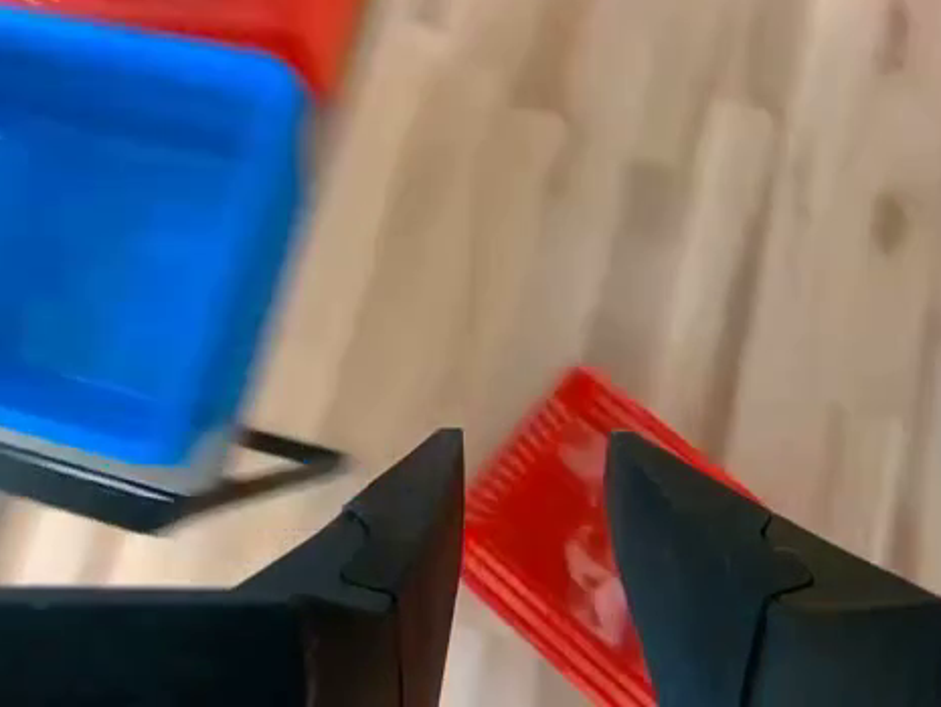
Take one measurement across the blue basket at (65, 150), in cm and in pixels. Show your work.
Actual size ≈ 12.5 cm
Edge pixels: (8, 430), (81, 24)
Size in pixels = √((81 − 8)² + (430 − 24)²) = 413 px
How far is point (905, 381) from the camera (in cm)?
36.1
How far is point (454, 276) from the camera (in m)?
0.392
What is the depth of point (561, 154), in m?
0.403
